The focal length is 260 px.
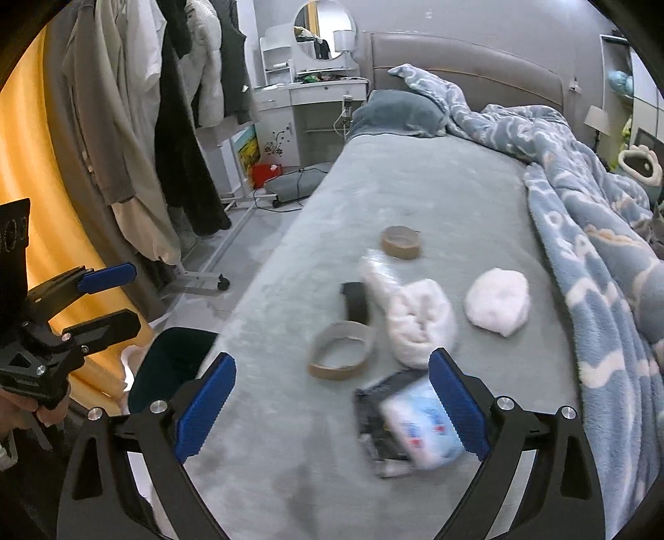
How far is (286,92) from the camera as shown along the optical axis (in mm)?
1266

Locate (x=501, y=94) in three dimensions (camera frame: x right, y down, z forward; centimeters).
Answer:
(110.1, -120.8, 103.7)

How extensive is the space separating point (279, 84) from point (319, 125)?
0.435 meters

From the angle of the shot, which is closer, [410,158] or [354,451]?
[354,451]

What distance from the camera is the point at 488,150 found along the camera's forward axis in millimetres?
702

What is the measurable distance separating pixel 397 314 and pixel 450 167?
0.523 meters

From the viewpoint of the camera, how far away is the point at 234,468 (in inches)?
5.55

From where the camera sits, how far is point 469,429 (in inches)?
2.59

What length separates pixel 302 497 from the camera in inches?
4.90

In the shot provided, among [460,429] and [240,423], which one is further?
[240,423]

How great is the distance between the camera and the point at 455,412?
7.8 cm

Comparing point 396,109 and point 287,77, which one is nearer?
point 396,109

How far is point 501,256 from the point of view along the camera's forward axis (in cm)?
28.5

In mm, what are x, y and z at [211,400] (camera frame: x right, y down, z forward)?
(-46, 46, 81)

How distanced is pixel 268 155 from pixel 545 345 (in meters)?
1.820

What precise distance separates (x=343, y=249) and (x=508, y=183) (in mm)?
482

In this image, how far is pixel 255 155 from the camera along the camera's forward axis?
1.537 metres

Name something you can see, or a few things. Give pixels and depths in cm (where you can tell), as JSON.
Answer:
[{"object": "empty tape ring", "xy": [340, 351]}, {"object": "crumpled clear wrapper", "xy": [379, 276]}, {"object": "flat black-and-blue packet", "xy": [408, 424], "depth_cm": 12.9}]
